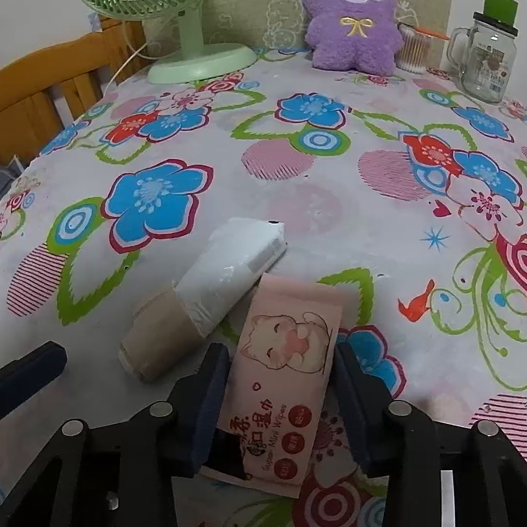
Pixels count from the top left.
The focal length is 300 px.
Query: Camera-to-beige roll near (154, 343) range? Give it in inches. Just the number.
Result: 4.5
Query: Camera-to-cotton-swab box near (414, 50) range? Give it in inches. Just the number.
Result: 13.1
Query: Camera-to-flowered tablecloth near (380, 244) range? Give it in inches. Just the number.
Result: 6.2
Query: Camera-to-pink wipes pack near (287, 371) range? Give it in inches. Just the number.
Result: 4.4
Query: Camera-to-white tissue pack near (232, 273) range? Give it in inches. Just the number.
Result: 5.2
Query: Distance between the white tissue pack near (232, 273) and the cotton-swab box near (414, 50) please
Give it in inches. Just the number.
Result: 18.1
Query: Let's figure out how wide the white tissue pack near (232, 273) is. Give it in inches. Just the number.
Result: 1.0
